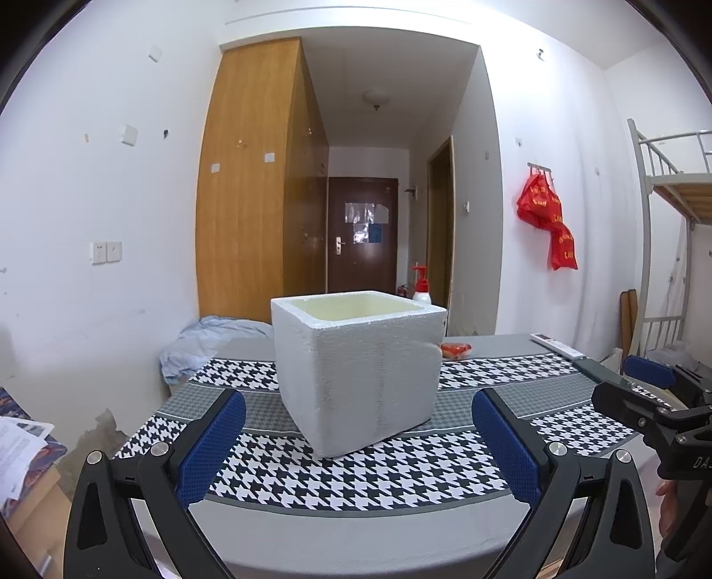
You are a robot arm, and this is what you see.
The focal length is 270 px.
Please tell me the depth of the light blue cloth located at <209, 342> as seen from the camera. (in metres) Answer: Approx. 1.27m
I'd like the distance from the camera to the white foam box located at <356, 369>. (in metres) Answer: Approx. 0.27m
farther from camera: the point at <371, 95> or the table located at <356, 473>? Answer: The point at <371, 95>
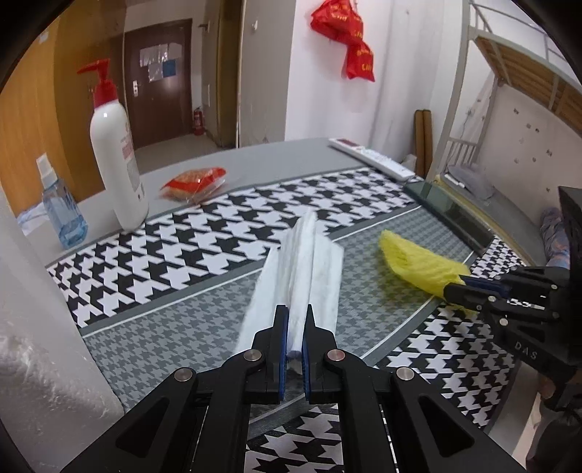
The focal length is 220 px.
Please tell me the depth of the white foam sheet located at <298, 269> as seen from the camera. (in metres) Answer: Approx. 0.14m
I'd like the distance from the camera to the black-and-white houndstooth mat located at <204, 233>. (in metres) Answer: Approx. 0.22m
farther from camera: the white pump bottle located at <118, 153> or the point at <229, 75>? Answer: The point at <229, 75>
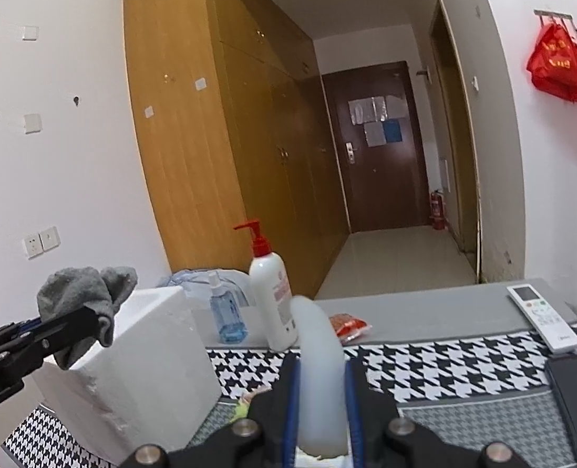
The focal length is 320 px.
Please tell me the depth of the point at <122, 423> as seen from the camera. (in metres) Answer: Approx. 0.23m
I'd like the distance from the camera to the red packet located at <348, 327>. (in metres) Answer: Approx. 0.45m
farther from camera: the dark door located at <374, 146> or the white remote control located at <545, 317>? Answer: The dark door
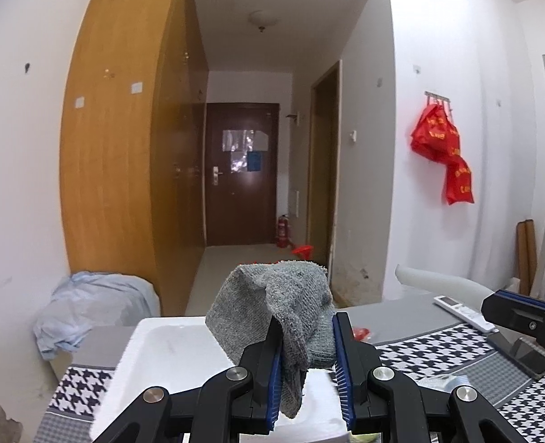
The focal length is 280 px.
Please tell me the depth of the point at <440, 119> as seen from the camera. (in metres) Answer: Approx. 1.25m
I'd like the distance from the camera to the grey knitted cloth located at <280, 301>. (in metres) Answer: Approx. 0.09m
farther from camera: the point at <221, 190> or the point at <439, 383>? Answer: The point at <221, 190>
